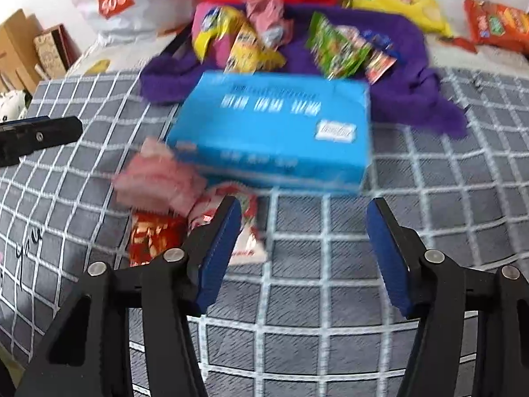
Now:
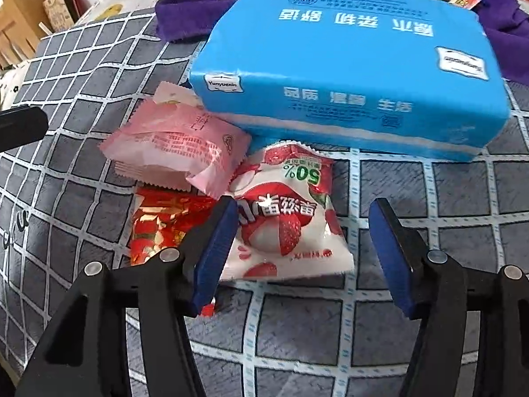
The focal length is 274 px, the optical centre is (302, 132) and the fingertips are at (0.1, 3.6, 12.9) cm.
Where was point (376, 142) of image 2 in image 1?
[287, 182]
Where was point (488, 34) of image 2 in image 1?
[376, 102]
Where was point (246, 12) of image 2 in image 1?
[201, 96]
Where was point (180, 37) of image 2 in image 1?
[158, 102]
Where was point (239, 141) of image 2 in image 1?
[199, 181]
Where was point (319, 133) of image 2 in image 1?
[250, 177]
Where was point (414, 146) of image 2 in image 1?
[313, 185]
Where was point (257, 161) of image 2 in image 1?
[210, 195]
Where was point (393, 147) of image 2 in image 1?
[299, 186]
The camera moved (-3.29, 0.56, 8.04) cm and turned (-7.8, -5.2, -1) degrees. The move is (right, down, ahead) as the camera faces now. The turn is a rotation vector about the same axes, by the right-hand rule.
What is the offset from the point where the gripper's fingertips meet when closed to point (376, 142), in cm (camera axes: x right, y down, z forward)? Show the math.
In image 1: (287, 182)
Lens distortion: small
Corrected for the turn = (287, 182) rotated by (7.8, 5.2, 1) degrees = (311, 144)
Parallax in x = 311 - 376 = -65 px
Pixels from centre = 311 - 302 = 9 px
Depth = (focal length * move right - pixels from centre * move ahead) / parallax = (274 * (-3.29) - 9 * 8.04) / (-65) = (-901.46 - 72.36) / (-65) = -973.82 / (-65) = 15.0 cm
Right of the camera ~ 4.2 cm
Down from the camera ~ 0.5 cm
From the fingertips = (right, down, depth) - fingertips = (4.2, 0.5, 15.0) - (0.1, 3.6, 12.9) = (4.1, -3.1, 2.1) cm
Between the fingers? no
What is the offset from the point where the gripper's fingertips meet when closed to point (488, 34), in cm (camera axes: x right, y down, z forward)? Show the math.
In image 1: (376, 102)
Lens distortion: too large to triangulate
Depth ~ 15.4 cm
Right of the camera ~ 13.4 cm
Down from the camera ~ -7.1 cm
From the fingertips = (right, down, depth) - fingertips = (13.4, -7.1, 15.4) - (0.1, 3.6, 12.9) = (13.3, -10.7, 2.5) cm
Between the fingers? no
